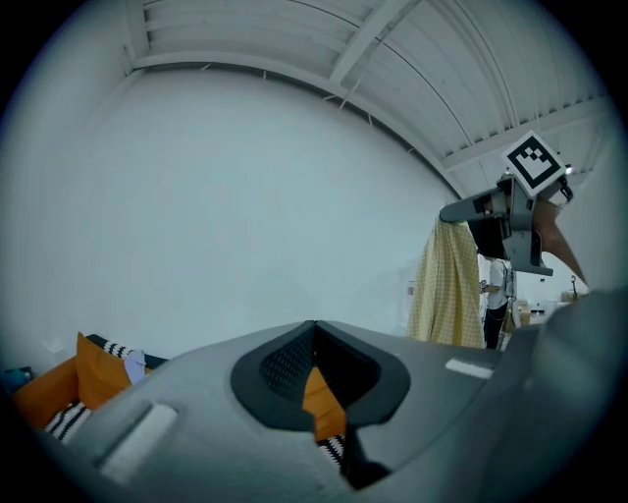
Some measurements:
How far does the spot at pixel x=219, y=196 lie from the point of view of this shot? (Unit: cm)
65.7 cm

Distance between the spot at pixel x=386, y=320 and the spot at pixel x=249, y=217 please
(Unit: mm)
1173 mm

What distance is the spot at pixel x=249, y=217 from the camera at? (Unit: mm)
712 mm

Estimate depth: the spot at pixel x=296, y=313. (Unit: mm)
755 mm

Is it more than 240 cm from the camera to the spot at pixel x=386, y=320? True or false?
false

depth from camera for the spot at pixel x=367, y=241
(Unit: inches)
39.3 in

